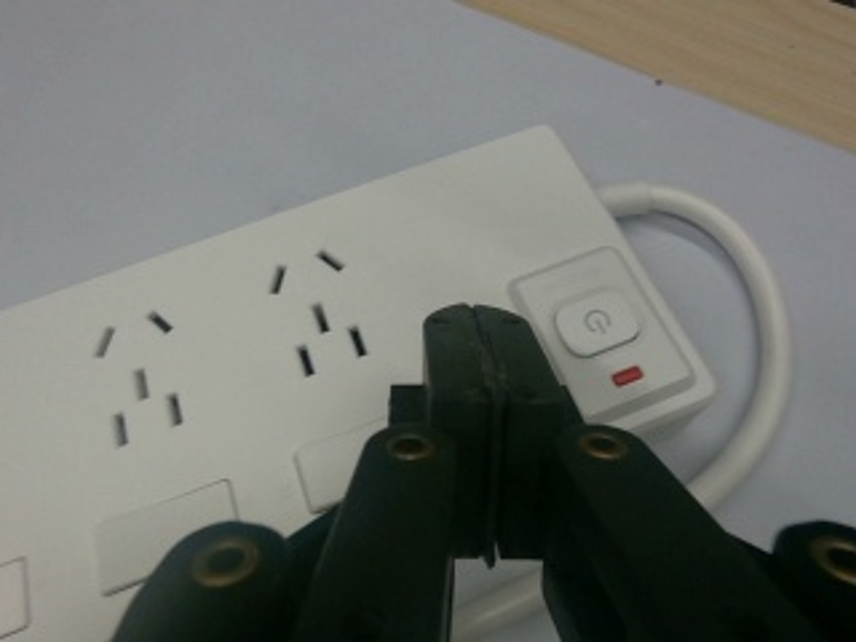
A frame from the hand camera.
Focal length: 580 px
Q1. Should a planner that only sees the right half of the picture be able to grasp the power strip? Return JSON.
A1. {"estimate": "no"}

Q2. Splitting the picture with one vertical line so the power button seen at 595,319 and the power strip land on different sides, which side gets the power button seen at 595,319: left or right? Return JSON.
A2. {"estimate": "right"}

